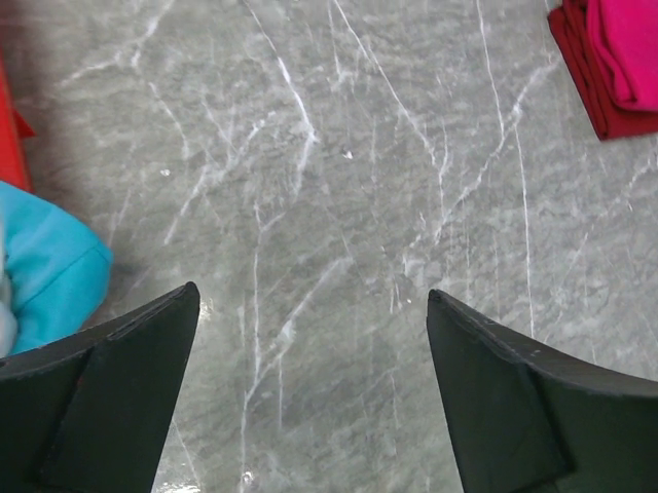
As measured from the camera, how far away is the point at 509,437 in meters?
0.082

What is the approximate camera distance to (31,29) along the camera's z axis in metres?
0.364

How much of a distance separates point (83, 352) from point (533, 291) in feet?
1.436

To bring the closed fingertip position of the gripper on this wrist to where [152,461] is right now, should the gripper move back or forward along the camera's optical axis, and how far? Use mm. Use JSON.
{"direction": "back", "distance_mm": 36}

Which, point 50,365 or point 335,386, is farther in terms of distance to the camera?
point 335,386

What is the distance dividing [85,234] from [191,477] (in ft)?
0.671

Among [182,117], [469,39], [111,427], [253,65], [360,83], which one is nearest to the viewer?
[111,427]

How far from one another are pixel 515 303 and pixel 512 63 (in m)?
0.306

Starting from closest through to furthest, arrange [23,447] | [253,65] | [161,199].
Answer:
[23,447] → [161,199] → [253,65]

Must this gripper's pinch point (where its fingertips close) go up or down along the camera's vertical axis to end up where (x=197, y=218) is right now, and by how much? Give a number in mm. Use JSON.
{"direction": "up", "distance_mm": 45}

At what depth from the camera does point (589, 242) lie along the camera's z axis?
1.518ft

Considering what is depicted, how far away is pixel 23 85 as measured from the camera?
0.350 metres

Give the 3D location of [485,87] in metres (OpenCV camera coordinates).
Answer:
(0.191, -0.195, 0.482)

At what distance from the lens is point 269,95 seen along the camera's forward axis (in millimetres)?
407

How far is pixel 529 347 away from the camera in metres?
0.090

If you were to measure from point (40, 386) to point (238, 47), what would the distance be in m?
0.416

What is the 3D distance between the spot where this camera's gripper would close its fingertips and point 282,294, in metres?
0.216

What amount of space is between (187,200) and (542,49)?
49.1cm

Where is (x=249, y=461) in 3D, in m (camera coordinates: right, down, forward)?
(-0.063, 0.172, 0.322)

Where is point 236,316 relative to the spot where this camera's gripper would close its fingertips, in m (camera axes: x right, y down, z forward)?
(-0.072, 0.041, 0.198)

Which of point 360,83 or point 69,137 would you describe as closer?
point 69,137

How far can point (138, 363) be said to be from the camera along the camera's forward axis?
0.103 metres

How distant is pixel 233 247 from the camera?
1.185 feet

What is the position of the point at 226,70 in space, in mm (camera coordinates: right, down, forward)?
(-101, -180, 402)

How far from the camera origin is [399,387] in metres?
0.367

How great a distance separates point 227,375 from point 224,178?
0.579 feet
